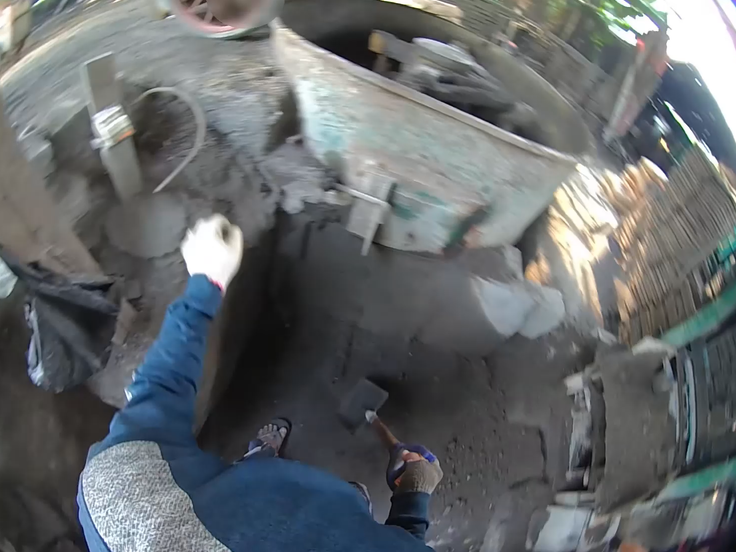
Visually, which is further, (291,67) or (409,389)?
(409,389)

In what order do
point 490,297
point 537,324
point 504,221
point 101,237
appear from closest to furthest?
point 101,237
point 504,221
point 490,297
point 537,324

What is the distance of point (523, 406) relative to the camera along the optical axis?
1515 mm

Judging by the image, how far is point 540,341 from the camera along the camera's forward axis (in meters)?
1.704

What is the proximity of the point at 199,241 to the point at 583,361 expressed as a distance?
214.3cm

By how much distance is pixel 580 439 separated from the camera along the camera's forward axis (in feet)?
4.264

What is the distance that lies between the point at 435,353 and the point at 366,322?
0.413 m

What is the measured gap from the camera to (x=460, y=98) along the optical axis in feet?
3.299

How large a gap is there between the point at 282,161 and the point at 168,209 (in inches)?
17.04

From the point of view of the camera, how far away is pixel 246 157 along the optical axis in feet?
3.053

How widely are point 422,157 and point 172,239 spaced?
736 mm

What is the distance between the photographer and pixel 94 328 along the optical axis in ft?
1.346

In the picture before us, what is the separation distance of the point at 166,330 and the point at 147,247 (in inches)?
17.16

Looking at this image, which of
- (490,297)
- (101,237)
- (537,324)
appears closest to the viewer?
(101,237)

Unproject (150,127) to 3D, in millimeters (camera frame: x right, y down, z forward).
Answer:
(-630, -447, 669)

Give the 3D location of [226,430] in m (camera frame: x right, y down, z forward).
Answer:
(-0.628, 0.721, 1.182)

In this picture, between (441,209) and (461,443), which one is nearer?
(441,209)

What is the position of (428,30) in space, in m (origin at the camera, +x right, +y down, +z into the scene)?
(0.417, -1.443, 1.381)

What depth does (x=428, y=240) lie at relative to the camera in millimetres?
1104

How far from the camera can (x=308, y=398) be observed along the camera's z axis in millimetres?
1478

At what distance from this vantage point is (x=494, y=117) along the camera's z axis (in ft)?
3.834

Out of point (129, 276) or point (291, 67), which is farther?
point (291, 67)

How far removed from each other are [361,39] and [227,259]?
5.179 feet
